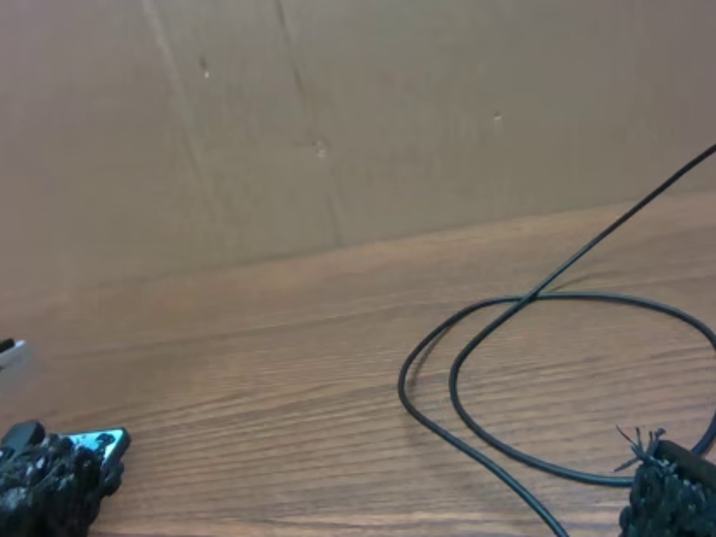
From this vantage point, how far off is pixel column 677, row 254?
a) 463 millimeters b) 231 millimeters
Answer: a
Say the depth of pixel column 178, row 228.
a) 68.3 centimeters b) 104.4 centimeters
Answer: a
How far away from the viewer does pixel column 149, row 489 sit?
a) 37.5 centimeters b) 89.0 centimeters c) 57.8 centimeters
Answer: a
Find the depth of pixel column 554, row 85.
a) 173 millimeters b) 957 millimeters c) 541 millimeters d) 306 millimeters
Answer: c
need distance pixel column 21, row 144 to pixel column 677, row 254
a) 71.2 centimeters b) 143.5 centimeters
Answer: a
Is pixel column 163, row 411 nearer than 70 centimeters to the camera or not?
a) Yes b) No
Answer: a
